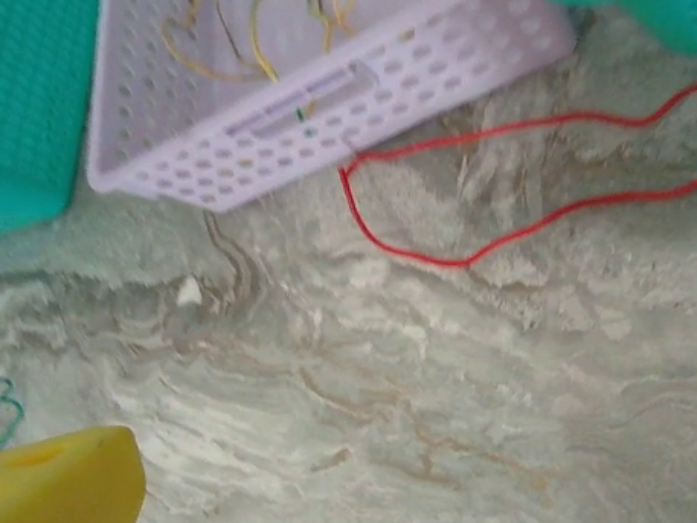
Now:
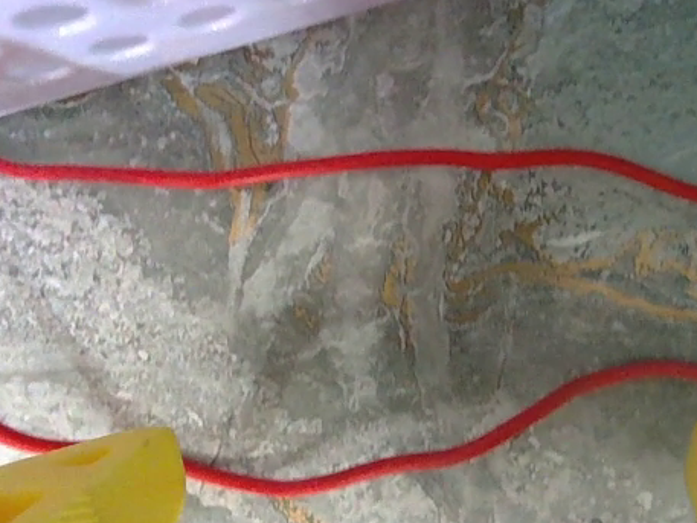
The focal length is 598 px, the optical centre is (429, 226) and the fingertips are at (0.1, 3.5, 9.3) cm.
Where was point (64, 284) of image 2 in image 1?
[397, 199]
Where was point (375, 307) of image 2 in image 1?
[512, 190]
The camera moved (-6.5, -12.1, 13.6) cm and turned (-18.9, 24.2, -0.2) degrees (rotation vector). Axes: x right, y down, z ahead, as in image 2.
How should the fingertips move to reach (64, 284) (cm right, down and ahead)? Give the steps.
Same point in image 1: (397, 199)
Lens distortion: small
Without the rotation = (397, 199) rotated by (18.9, -24.2, 0.2) degrees = (104, -31)
Shift in y = -31 - 284 = -315 px
Pixels from centre = -31 - 226 = -257 px
Depth = (focal length * move down - pixels from centre * move ahead) / shift = (598 * (-12.1) - (-257) * 13.6) / (-315) = (-7235.8 - (-3495.2)) / (-315) = -3740.6 / (-315) = 11.9 cm
Right of the camera = (x - centre x) * depth / focal length = (64 - 429) * 11.9 / 598 = -7.3 cm
Down from the camera = (y - centre y) * depth / focal length = (284 - 226) * 11.9 / 598 = 1.2 cm
Offset = (right, down, depth) - fingertips = (-7.3, 1.2, 11.9) - (0.1, 3.5, 9.3) = (-7.4, -2.3, 2.6) cm
Between the fingers? no
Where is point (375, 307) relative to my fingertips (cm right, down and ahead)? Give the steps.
Same point in image 1: (512, 190)
Lens distortion: small
Without the rotation = (512, 190) rotated by (18.9, -24.2, 0.2) degrees = (248, -28)
Shift in y = -28 - 307 = -335 px
Pixels from centre = -28 - 226 = -254 px
Depth = (focal length * move down - pixels from centre * move ahead) / shift = (598 * (-12.1) - (-254) * 13.6) / (-335) = (-7235.8 - (-3454.4)) / (-335) = -3781.4 / (-335) = 11.3 cm
Right of the camera = (x - centre x) * depth / focal length = (375 - 429) * 11.3 / 598 = -1.0 cm
Down from the camera = (y - centre y) * depth / focal length = (307 - 226) * 11.3 / 598 = 1.5 cm
Offset = (right, down, depth) - fingertips = (-1.0, 1.5, 11.3) - (0.1, 3.5, 9.3) = (-1.1, -2.0, 2.0) cm
Between the fingers? no
